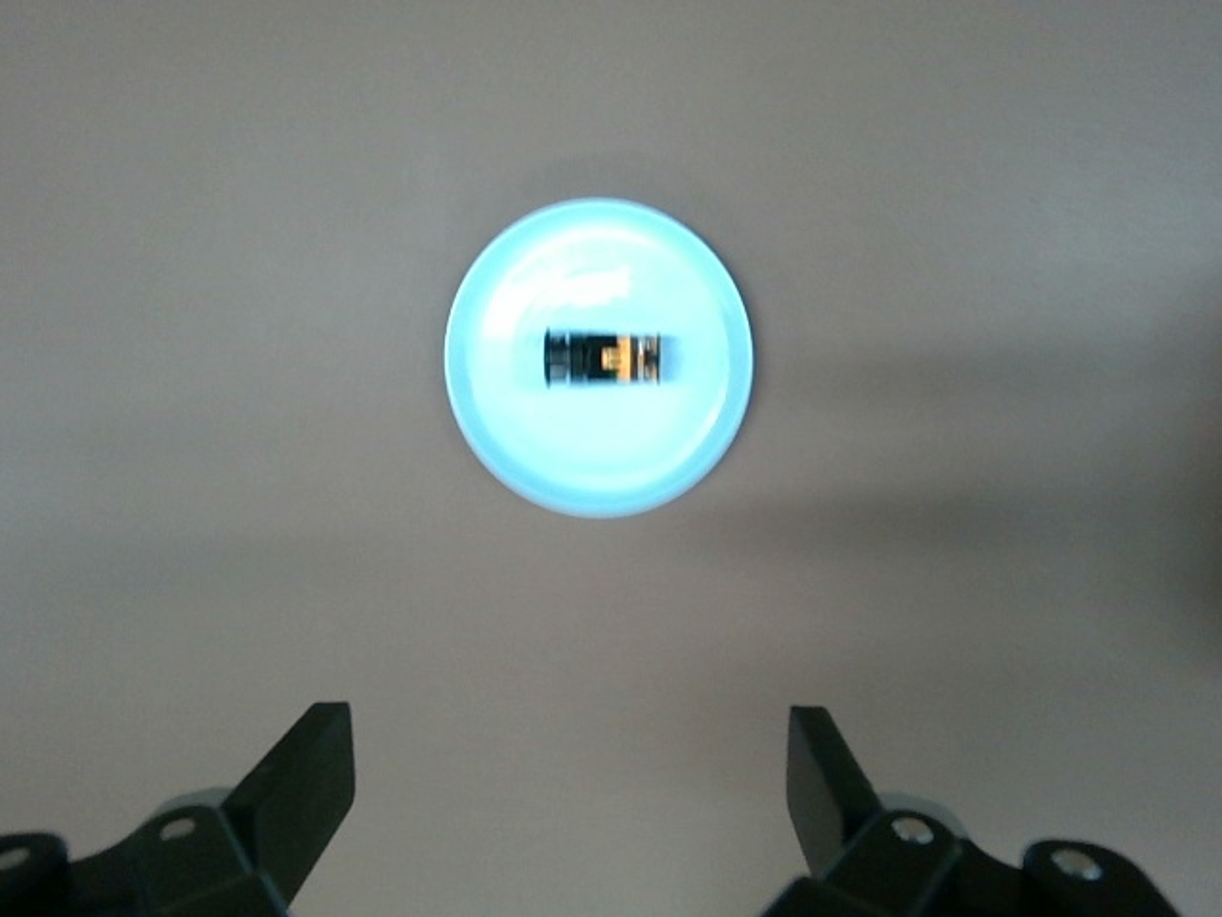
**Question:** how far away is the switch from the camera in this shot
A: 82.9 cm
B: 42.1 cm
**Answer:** B: 42.1 cm

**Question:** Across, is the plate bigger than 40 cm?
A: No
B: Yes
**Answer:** A: No

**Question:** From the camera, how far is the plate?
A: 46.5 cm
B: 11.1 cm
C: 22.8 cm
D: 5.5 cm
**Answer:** A: 46.5 cm

